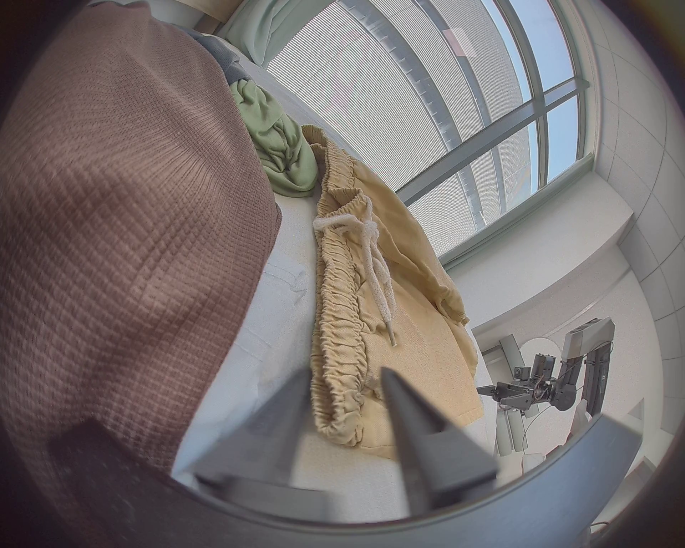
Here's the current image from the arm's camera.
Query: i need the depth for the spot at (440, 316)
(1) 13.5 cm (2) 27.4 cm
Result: 2
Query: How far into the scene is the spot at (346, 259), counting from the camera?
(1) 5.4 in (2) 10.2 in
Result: 1
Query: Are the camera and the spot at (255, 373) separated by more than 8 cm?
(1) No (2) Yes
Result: 1
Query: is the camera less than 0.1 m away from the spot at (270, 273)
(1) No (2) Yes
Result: 2
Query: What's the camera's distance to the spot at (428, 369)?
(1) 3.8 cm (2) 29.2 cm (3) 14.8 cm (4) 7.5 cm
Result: 3
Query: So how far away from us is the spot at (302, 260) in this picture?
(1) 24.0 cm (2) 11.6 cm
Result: 2
